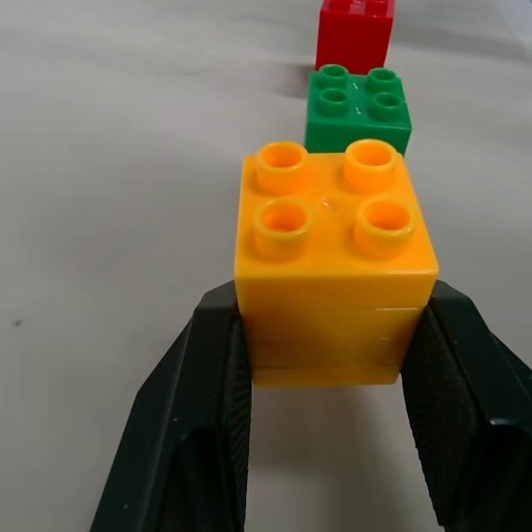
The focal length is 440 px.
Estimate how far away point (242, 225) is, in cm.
7.8
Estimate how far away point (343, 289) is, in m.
0.072
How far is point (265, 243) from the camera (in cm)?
7.1
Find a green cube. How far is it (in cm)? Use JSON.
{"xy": [351, 108], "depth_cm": 13.7}
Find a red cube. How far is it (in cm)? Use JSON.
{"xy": [354, 27], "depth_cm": 18.4}
